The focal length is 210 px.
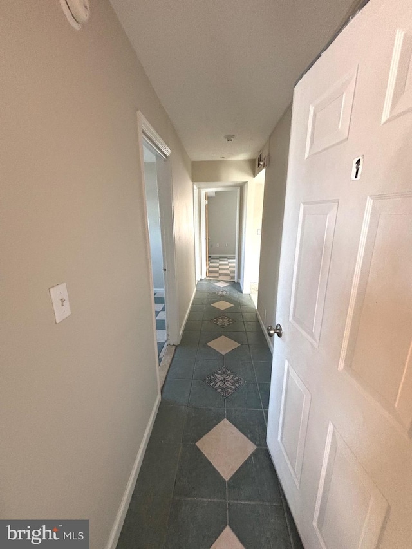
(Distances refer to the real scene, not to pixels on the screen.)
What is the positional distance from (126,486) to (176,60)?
7.80 feet

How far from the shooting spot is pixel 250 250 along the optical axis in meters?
3.91

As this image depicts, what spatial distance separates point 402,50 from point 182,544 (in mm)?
1898

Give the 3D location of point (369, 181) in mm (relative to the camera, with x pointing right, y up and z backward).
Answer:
(429, 246, -548)

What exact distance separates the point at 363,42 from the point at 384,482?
44.4 inches

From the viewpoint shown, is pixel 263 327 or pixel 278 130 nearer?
pixel 278 130

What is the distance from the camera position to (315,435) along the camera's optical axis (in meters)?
0.82

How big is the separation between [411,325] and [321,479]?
736 mm

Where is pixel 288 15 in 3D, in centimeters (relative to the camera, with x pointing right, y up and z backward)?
(38, 119, -95)

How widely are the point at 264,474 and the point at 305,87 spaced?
1.97 metres

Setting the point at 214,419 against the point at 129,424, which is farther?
the point at 214,419

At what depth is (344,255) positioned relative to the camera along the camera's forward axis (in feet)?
2.12

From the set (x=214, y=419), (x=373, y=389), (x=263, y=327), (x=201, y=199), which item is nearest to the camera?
(x=373, y=389)

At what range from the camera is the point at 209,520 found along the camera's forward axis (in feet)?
3.44

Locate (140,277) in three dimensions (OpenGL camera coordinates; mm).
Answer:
(-411, -20, -1297)

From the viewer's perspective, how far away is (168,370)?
6.93 ft

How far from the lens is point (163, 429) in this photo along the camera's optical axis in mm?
1515

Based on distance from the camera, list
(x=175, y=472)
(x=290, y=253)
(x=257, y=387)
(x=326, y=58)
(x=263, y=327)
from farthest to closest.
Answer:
(x=263, y=327)
(x=257, y=387)
(x=175, y=472)
(x=290, y=253)
(x=326, y=58)

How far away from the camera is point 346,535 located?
0.67m

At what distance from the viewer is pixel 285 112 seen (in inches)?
72.4

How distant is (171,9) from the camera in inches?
35.9

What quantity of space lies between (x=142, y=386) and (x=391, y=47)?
174cm

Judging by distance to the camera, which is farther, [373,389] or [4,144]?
[373,389]
